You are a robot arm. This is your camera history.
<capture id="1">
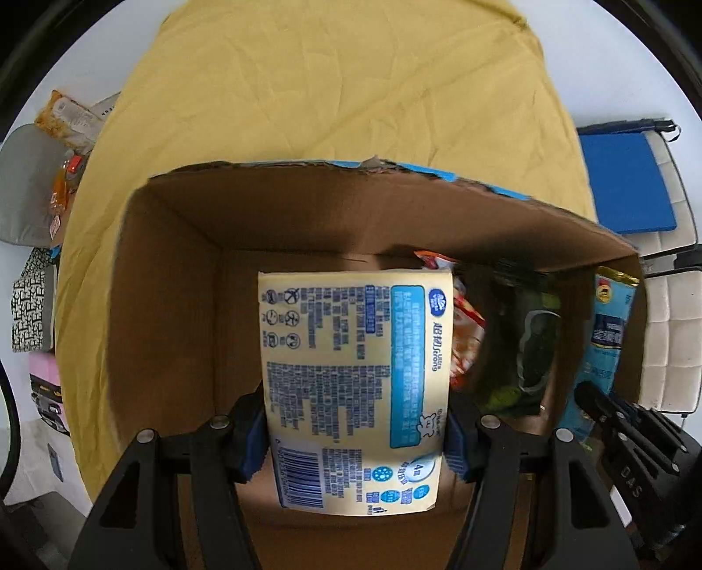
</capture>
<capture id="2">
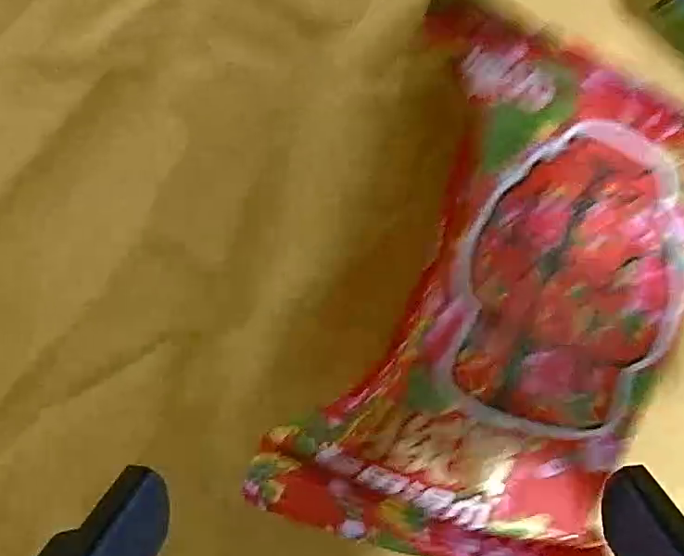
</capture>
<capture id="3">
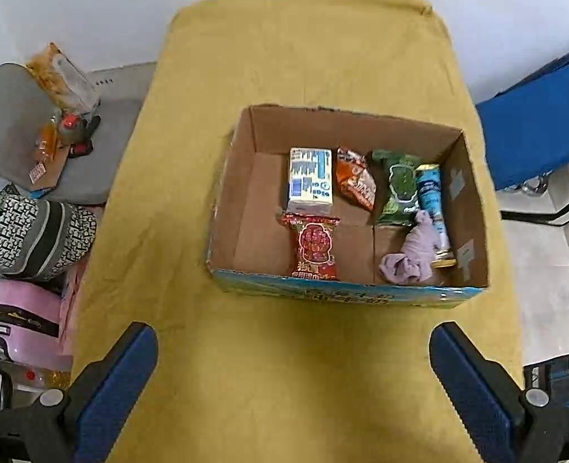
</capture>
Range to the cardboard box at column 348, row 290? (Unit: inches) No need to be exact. 15
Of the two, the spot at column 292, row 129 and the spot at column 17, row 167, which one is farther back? spot at column 17, row 167
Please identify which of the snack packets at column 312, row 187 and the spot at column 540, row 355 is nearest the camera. snack packets at column 312, row 187
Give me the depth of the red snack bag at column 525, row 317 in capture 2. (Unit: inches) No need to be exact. 4
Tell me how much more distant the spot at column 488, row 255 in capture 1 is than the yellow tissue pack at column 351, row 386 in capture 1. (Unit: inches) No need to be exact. 4
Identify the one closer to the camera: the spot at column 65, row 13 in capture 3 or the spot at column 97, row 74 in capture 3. spot at column 65, row 13 in capture 3
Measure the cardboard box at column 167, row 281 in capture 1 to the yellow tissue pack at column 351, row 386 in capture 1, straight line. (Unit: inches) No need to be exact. 4
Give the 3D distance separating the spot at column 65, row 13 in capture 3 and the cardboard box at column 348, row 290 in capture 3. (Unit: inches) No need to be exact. 42
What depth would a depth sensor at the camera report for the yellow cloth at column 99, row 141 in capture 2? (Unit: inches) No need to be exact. 4
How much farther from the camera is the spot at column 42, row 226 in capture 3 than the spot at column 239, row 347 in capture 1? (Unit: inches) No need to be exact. 22
